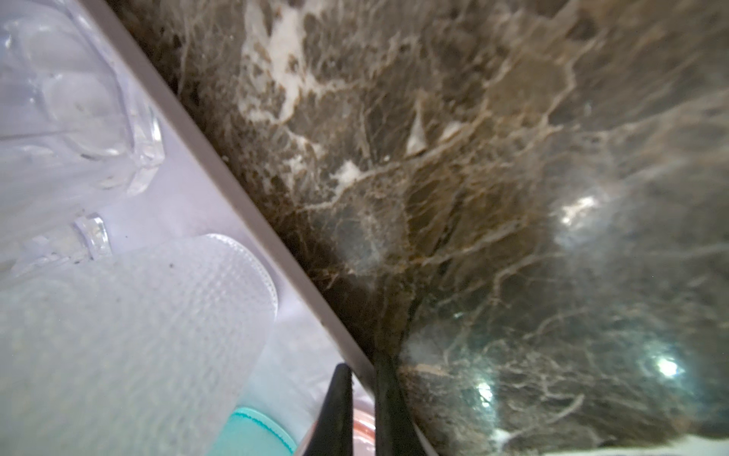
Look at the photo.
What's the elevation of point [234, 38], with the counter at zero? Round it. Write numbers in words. Zero inches
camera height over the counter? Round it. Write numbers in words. Three inches
